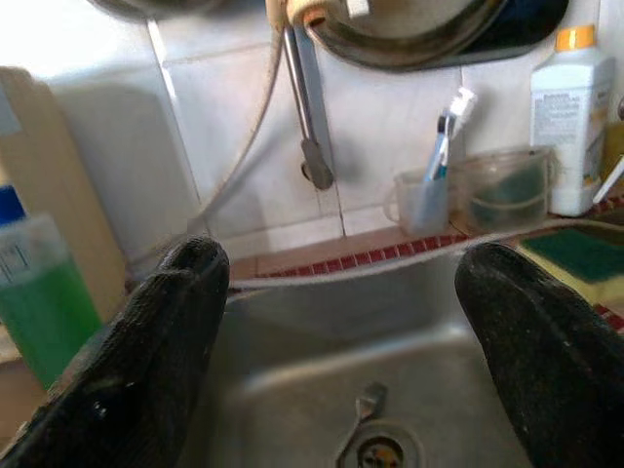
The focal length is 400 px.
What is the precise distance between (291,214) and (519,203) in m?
0.301

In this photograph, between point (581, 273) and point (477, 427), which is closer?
point (581, 273)

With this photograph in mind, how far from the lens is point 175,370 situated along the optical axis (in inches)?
2.75

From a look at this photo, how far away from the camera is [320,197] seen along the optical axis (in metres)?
0.572

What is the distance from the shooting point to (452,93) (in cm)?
54.3

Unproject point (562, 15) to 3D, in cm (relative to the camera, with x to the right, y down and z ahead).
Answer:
(31.2, -27.1, 48.6)

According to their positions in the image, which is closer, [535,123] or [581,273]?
[581,273]

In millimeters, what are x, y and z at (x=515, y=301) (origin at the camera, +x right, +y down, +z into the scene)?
(41, 14, 79)

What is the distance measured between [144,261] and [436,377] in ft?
1.427

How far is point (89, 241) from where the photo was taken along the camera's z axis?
43.7cm

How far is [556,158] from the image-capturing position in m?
0.509

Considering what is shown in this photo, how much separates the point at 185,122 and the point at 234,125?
6.3 cm

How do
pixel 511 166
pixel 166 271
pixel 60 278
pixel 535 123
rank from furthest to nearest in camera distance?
pixel 535 123 > pixel 511 166 > pixel 60 278 > pixel 166 271

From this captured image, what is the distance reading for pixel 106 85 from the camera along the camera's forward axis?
1.587 feet

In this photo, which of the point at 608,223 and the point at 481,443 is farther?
the point at 608,223

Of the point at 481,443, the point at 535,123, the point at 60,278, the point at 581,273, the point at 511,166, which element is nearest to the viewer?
the point at 60,278

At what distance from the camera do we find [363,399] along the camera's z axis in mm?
505

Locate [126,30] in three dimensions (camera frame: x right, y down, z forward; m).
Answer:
(-0.224, -0.241, 0.467)

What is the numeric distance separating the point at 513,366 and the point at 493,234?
1.497ft

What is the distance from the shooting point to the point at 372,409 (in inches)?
19.25

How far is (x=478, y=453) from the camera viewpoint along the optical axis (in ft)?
1.357

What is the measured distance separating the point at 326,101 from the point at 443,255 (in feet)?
0.840

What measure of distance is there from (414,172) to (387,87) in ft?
0.396
